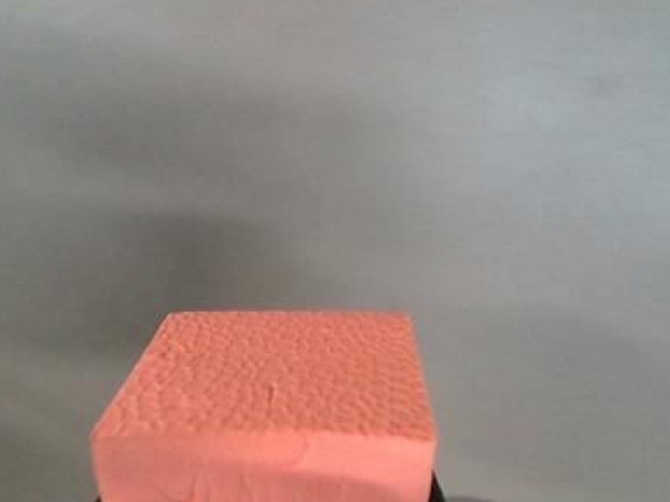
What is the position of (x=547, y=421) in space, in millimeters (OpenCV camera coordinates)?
(98, 78, 314)

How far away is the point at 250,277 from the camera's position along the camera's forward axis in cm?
30.6

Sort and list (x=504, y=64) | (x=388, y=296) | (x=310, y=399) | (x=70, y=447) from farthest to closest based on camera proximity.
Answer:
(x=70, y=447) → (x=388, y=296) → (x=504, y=64) → (x=310, y=399)

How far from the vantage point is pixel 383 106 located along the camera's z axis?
11.28 inches

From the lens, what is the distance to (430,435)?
12.0cm

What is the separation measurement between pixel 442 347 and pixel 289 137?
0.117 m

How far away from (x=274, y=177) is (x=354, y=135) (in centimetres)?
4.0

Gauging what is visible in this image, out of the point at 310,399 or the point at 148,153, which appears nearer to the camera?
the point at 310,399

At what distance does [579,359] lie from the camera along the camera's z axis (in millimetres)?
307

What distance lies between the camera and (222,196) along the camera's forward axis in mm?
299

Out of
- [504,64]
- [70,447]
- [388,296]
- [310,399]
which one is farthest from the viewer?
[70,447]

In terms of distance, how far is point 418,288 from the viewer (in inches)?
11.94

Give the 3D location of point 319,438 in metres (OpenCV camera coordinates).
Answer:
(-0.003, 0.032, 0.116)

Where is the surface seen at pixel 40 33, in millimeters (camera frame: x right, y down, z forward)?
(-130, -96, 287)

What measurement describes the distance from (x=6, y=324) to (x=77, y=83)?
12.0 centimetres

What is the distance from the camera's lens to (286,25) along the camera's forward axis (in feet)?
0.923

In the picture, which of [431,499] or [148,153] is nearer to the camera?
[431,499]

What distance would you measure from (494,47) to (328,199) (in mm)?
96

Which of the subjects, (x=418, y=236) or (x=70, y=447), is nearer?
(x=418, y=236)

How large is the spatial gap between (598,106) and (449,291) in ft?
0.334

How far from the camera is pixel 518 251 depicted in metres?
0.297

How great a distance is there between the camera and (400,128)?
0.946 ft

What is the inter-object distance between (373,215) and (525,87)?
0.085m
